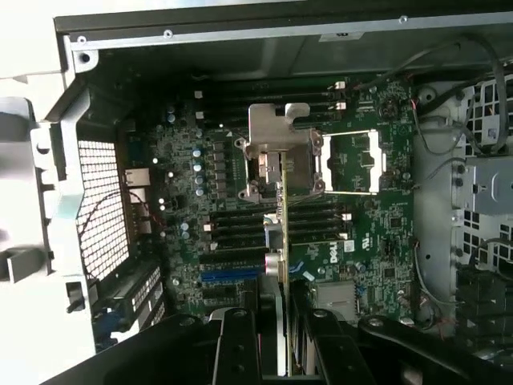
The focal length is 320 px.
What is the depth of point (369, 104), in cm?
33.6
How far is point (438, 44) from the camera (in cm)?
23.8
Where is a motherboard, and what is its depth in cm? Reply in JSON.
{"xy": [348, 192], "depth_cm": 31.4}
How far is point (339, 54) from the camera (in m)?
0.269
